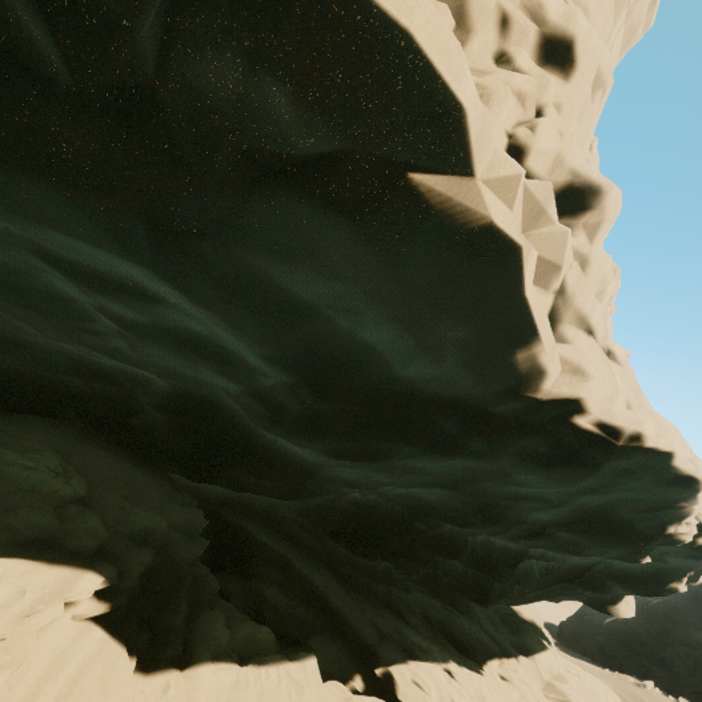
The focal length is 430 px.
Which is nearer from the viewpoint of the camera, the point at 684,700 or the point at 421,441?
the point at 421,441

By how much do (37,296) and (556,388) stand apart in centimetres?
697

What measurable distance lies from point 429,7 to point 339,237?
5.09ft

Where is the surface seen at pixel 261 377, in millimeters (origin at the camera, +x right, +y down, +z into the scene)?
(-1470, 453, 6944)

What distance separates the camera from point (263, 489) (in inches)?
430

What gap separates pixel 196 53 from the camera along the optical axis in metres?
2.35

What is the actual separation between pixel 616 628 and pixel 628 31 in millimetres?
54915

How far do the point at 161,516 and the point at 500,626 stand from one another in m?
18.3

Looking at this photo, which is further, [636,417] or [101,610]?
[636,417]

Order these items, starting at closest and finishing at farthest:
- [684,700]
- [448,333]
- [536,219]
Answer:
[536,219], [448,333], [684,700]

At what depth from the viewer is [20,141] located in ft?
8.67

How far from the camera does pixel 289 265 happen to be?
3.80 metres

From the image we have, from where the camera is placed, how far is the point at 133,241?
11.2 feet

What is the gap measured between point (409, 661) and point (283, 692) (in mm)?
7041

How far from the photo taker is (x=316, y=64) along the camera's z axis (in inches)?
93.1

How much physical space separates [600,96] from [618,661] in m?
55.7

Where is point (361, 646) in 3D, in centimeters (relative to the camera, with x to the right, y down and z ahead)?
(32, 917, 1265)

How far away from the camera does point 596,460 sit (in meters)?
6.60

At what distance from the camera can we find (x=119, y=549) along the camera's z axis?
6.55 metres

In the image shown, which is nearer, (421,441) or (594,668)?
(421,441)

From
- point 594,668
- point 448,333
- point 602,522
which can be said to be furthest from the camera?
point 594,668

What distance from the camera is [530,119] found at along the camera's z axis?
21.9 ft

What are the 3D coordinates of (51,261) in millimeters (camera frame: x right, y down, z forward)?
(-2910, -855, 4134)
